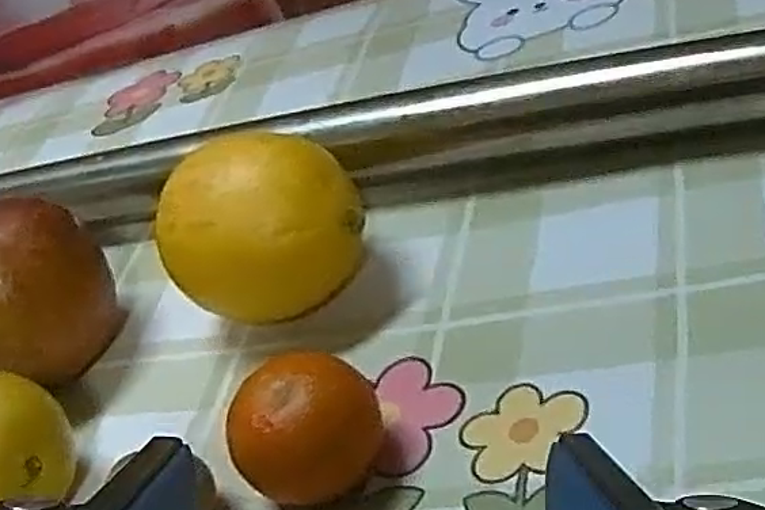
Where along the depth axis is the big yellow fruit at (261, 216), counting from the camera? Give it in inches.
approximately 11 in
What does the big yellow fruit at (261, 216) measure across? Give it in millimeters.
approximately 60 mm
